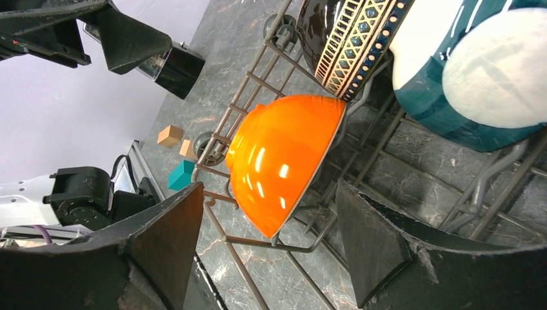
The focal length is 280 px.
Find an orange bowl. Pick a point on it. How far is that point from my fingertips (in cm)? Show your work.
Where the fingertips would meet: at (269, 187), depth ~ 15.0 cm
Orange bowl: at (280, 145), depth ~ 17.1 cm
Ahead = object depth - fingertip depth = 17.1 - 15.0 = 2.1 cm
Right of the fingertips ~ 0.7 cm
Down from the fingertips ~ -2.3 cm
Straight-line distance = sqrt(ahead**2 + right**2 + down**2) = sqrt(2.1**2 + 0.7**2 + (-2.3)**2) = 3.2 cm
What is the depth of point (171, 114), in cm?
60.3
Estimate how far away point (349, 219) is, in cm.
12.1
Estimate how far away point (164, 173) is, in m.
0.529
